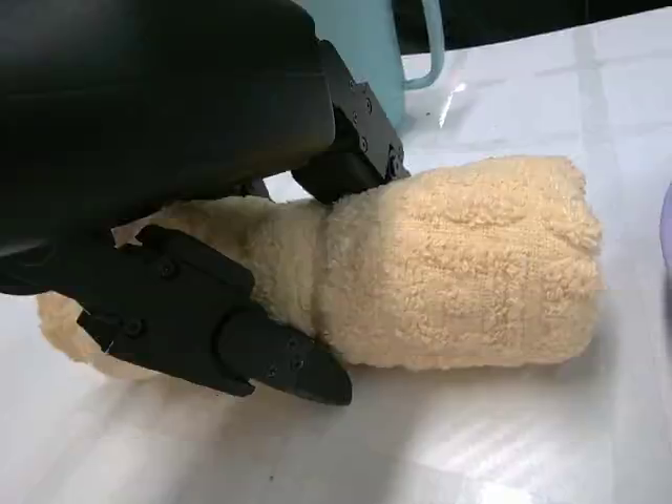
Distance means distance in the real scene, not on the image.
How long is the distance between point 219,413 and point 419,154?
17.7cm

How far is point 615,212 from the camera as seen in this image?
162 mm

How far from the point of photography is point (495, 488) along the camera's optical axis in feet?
0.352

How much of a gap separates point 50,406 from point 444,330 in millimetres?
182

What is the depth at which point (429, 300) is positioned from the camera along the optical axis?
0.113 meters

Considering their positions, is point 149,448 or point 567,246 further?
point 149,448

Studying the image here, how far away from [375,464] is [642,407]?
75 millimetres

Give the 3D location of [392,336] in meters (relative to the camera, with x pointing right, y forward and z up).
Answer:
(0.015, 0.120, -0.024)

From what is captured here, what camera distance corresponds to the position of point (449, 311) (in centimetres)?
11.3

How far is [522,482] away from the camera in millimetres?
106

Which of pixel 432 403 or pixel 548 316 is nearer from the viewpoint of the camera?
pixel 548 316

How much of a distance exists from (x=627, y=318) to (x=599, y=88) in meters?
0.165

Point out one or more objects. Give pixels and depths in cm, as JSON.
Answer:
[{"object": "towel", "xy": [462, 263], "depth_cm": 10.9}]

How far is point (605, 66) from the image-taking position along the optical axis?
25.2 cm

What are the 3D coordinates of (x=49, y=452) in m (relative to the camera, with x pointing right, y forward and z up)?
(-0.117, 0.164, -0.080)

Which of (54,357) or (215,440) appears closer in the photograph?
(215,440)

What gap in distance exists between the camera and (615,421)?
0.110 meters

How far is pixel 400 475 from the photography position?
0.385ft
